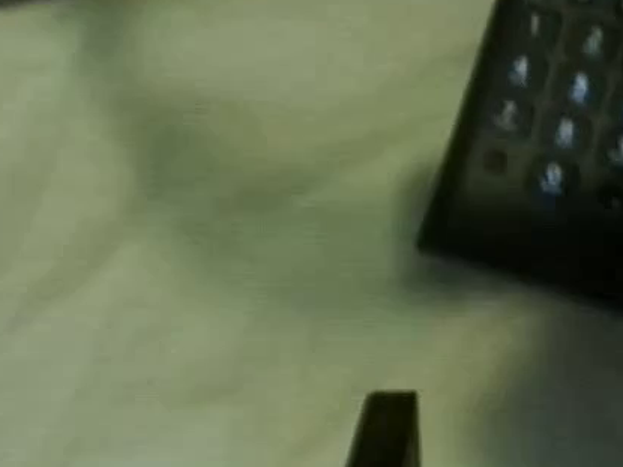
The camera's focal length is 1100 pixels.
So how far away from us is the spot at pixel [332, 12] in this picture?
around 10.1 in
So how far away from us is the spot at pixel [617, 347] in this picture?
around 9.2 in
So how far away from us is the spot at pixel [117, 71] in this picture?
around 10.7 in
